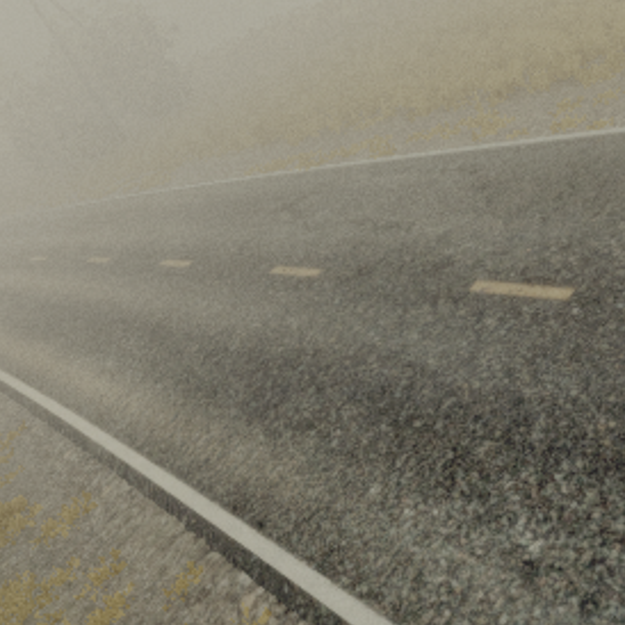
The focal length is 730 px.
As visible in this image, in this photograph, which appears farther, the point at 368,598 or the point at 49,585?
the point at 49,585

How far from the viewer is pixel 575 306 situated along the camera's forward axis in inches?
285

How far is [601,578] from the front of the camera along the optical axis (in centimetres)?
505

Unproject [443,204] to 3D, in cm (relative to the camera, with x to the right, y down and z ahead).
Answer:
(207, -172, 1113)

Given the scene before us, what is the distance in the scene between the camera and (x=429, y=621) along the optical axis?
575cm

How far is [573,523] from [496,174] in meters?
6.69

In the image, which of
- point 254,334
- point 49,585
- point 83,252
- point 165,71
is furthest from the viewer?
point 165,71

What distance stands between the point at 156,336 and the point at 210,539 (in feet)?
19.3

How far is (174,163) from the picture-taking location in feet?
89.8

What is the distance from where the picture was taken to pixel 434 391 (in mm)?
7651

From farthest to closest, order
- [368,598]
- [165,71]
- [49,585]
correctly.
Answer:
1. [165,71]
2. [49,585]
3. [368,598]

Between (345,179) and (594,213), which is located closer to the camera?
(594,213)

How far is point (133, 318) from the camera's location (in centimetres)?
1518

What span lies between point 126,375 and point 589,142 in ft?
27.6

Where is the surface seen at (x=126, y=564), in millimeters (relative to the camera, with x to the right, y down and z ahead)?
(-1943, 2681, 9067)

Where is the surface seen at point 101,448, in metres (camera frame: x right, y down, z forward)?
(-2.91, 1.83, 11.60)

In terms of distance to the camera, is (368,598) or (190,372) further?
(190,372)

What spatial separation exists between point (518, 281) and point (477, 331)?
83cm

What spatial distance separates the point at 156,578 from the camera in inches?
337

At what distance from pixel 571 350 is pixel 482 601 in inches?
96.1

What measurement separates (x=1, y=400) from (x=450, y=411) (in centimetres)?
1186

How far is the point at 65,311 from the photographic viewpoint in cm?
1848
